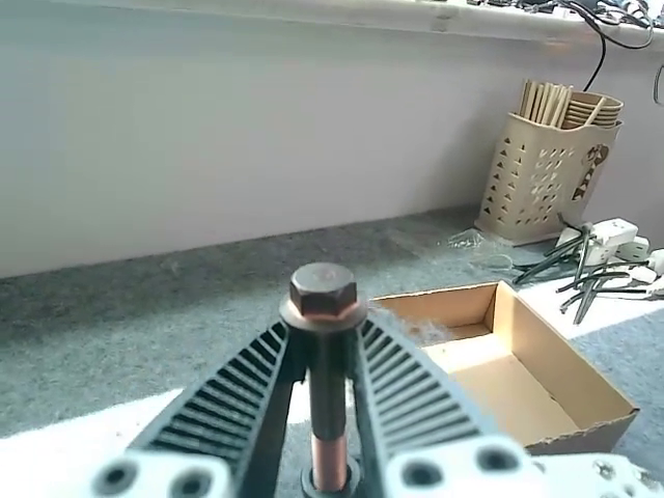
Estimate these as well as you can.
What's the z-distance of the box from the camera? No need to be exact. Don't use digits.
forty-one centimetres
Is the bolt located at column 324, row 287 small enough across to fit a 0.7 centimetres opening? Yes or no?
no
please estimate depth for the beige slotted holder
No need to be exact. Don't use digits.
fifty-seven centimetres
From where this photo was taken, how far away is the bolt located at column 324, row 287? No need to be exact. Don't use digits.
twelve centimetres
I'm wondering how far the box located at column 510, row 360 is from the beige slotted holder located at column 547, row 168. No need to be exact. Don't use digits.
twenty-seven centimetres
